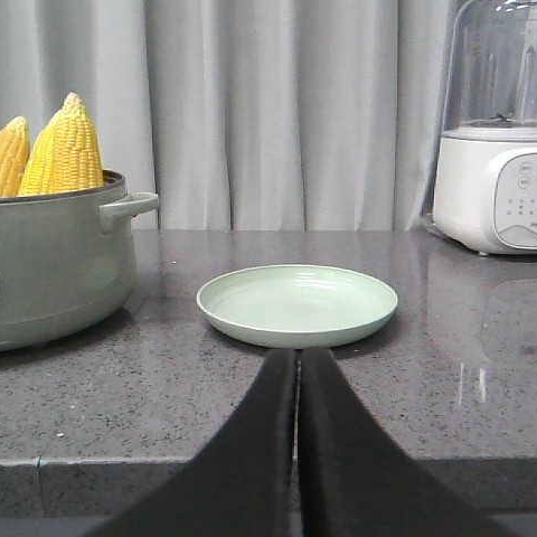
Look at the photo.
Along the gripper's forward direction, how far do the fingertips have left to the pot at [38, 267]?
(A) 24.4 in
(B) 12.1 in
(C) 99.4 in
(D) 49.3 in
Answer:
(B) 12.1 in
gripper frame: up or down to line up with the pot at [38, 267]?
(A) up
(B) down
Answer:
(B) down
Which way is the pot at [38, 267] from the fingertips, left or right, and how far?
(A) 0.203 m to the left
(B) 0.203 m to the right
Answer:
(A) 0.203 m to the left
